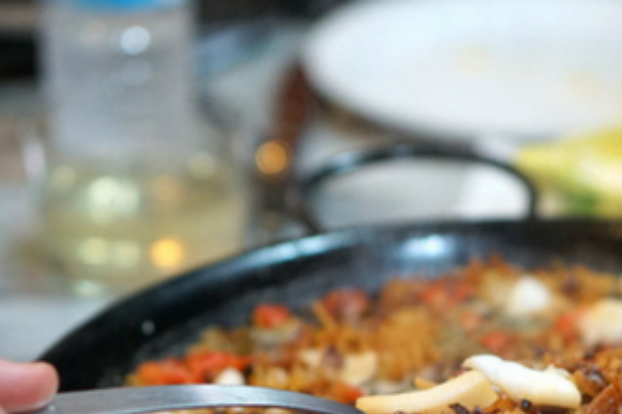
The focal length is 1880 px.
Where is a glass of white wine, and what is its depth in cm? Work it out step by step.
Location: (143, 209)
Edge pixels: (42, 233), (246, 184)
Apparent size = √((246 − 42)² + (233 − 184)²) = 210 px
True size ≈ 9.0 cm
Depth = focal length × true size / apparent size = 1880 × 9.0 / 210 = 80.6 cm
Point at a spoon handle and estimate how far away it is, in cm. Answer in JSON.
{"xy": [178, 400], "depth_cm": 50.8}
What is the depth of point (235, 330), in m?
0.66
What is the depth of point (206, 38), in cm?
104.2
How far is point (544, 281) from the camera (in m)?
0.69
